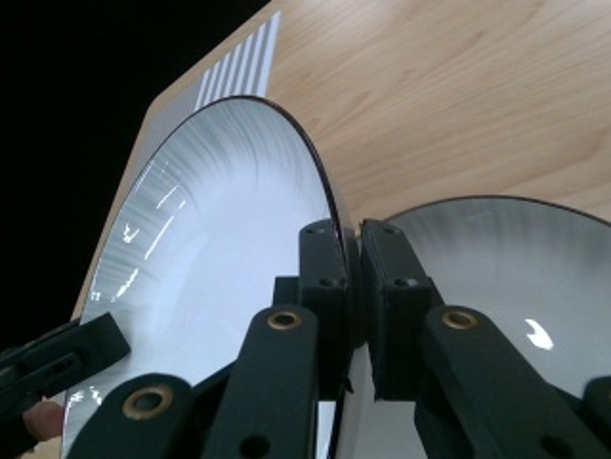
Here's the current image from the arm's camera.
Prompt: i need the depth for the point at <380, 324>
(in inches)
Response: 3.1in

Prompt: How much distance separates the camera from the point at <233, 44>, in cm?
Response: 53.9cm

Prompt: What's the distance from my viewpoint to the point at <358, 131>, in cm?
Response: 29.4cm

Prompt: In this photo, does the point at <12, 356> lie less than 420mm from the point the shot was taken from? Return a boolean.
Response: true

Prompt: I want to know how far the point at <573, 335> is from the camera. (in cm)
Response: 14.9cm

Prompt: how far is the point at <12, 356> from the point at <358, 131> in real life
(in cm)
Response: 24.0cm

